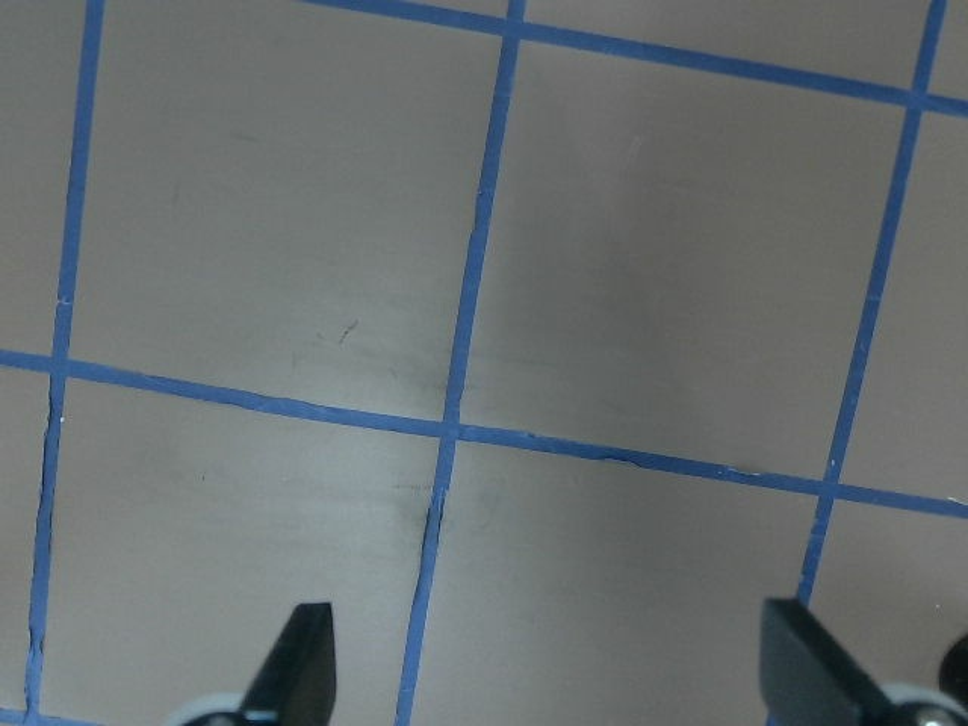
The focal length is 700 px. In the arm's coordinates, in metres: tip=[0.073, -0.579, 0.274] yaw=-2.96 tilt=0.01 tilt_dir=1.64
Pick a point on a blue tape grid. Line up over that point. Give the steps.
Blue tape grid: pixel (456, 431)
Where the gripper would land: (509, 407)
Gap right in the picture ≈ -0.032 m
Gap up in the picture ≈ -0.015 m
Picture right, in the arm's axes = (cos(yaw), sin(yaw)) = (cos(-2.96), sin(-2.96)) = (-0.984, -0.181)
Picture up, in the arm's axes = (-sin(yaw), cos(yaw)) = (0.181, -0.984)
Move = gap right · picture right + gap up · picture up = -0.032 · (-0.984, -0.181) + (-0.015) · (0.181, -0.984) = (0.029, 0.021) m
Goal = tip + move = (0.073, -0.579) + (0.029, 0.021) = (0.102, -0.558) m
Length of the move = √(0.029² + 0.021²) = 0.036 m
Already lined up (within 0.02 m)? 0.036 ≥ 0.02, so no
